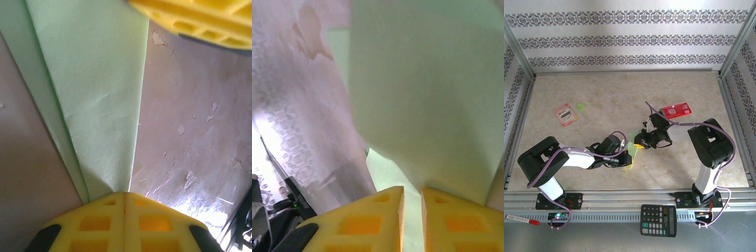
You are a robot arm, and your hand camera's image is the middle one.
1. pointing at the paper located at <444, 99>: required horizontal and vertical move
0.8 cm to the right, 4.6 cm up.
